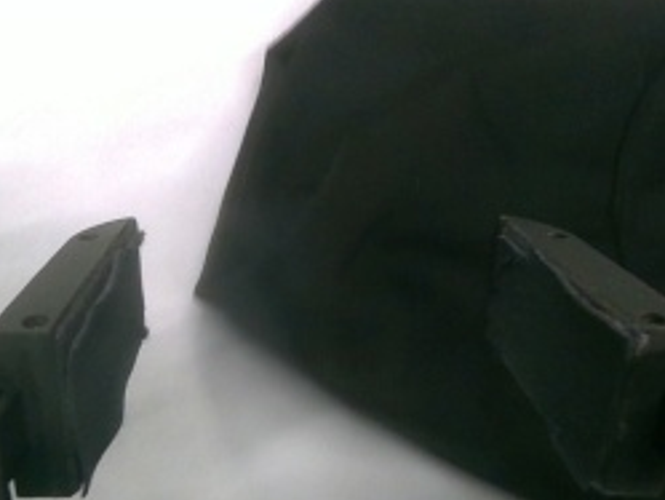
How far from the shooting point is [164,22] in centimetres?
16.8

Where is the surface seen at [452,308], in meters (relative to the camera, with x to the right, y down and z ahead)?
(0.026, 0.013, 0.133)

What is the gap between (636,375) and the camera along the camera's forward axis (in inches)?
2.81

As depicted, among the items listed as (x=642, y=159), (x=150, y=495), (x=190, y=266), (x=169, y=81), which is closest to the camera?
(x=150, y=495)

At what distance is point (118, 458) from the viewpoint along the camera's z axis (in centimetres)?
11.6

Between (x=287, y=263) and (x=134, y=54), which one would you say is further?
(x=134, y=54)

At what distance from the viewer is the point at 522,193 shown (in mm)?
168

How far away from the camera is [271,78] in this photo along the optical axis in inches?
6.55

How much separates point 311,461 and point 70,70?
0.121 meters

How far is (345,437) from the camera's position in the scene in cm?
12.9

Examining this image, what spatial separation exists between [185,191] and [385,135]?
5.9 centimetres

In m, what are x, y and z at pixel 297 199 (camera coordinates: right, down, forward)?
(-0.009, -0.013, 0.145)

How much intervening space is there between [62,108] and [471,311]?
0.382ft

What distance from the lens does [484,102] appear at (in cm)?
17.9

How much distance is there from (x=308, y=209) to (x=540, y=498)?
80 millimetres

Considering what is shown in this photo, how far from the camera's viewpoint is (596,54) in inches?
7.69

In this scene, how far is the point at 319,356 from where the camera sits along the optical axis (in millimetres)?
134

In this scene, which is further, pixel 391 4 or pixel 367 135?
pixel 391 4

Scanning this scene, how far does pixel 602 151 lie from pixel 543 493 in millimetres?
102

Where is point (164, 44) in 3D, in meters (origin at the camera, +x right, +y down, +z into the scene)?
(-0.050, -0.061, 0.165)

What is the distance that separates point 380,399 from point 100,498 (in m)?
0.062

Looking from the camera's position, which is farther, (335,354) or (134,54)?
(134,54)

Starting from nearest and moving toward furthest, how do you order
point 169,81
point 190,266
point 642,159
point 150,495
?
point 150,495, point 190,266, point 169,81, point 642,159
